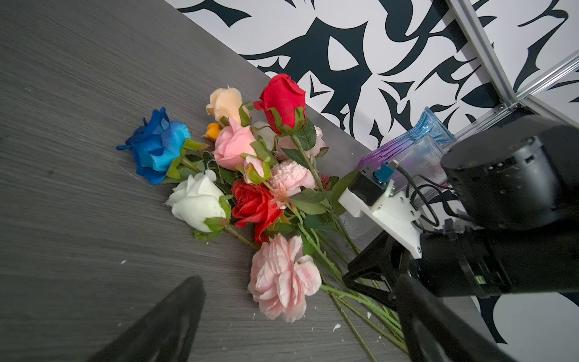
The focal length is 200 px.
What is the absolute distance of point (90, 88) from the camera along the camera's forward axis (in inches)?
9.08

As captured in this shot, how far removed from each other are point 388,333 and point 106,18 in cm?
61.6

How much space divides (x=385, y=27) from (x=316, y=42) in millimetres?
186

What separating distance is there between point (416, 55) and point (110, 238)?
0.770 m

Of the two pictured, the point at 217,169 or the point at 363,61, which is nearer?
the point at 217,169

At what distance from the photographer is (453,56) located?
612 millimetres

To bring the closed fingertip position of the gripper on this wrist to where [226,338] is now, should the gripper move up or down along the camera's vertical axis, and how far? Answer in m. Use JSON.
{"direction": "down", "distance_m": 0.090}

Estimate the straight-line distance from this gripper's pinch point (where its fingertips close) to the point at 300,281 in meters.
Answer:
0.115

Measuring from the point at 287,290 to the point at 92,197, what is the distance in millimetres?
192

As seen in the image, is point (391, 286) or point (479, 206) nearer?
point (479, 206)

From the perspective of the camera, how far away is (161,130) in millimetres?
193

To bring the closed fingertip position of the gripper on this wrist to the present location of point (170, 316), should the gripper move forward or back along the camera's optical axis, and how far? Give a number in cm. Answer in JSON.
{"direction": "back", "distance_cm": 2.1}

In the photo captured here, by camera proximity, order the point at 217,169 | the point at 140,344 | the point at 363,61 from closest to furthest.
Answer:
the point at 140,344 < the point at 217,169 < the point at 363,61

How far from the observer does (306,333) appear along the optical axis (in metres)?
0.232

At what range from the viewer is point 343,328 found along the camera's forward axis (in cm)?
26.6

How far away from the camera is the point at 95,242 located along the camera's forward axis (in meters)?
0.165

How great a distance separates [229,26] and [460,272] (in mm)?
620

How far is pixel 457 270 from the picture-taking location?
6.91 inches

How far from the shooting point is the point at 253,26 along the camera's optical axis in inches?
20.11

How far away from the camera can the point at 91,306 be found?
0.476 feet

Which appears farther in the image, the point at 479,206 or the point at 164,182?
the point at 164,182

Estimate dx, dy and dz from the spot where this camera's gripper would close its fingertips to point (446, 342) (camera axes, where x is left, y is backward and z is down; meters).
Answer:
(-0.048, 0.030, 0.000)

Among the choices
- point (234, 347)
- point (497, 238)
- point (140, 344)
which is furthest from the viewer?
point (234, 347)

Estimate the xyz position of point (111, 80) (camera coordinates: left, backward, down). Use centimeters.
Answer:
(23.1, -25.1, -10.7)

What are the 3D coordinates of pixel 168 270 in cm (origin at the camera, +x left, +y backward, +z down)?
(11.8, -18.5, 8.3)

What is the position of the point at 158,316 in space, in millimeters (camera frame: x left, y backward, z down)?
(47, -68, 45)

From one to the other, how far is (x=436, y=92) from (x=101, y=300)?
2.930 ft
